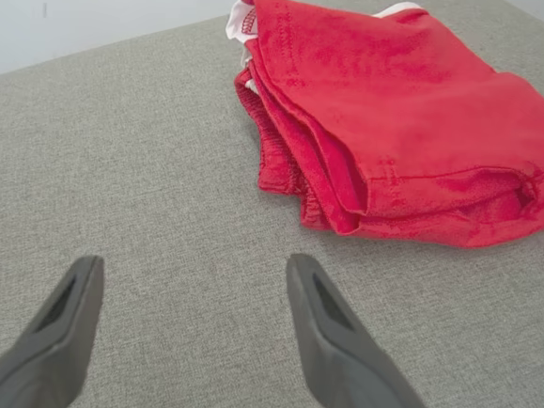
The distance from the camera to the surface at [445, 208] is 8 in.
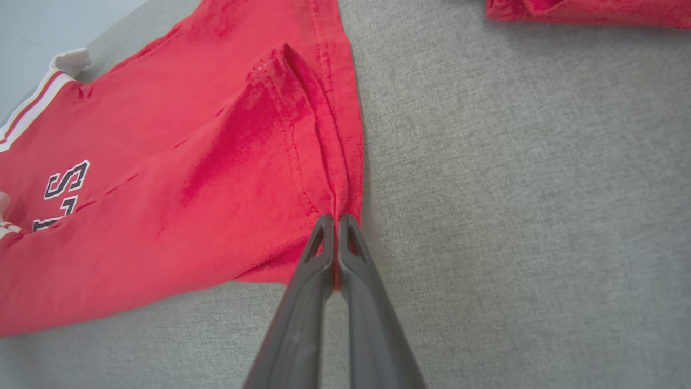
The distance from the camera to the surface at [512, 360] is 4 in.
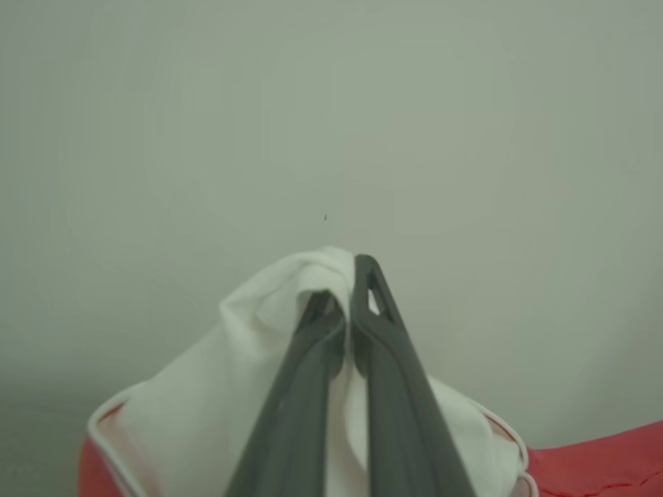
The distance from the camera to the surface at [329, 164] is 18 in.
